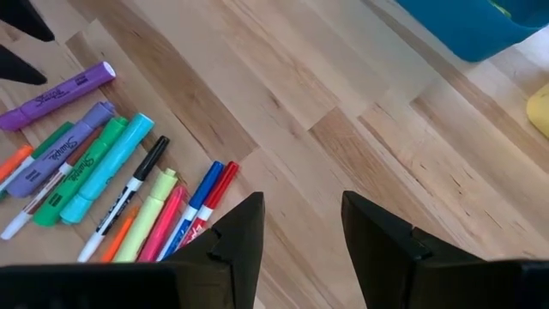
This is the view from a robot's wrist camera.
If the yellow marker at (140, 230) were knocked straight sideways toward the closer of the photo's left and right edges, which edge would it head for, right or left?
left
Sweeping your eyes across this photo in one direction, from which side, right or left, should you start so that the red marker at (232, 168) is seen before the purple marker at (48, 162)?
right
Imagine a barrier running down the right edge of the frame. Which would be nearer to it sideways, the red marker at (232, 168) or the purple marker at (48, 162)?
the red marker
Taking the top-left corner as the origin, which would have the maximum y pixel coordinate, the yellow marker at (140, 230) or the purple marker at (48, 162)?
the yellow marker
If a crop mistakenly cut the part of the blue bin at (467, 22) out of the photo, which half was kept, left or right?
left
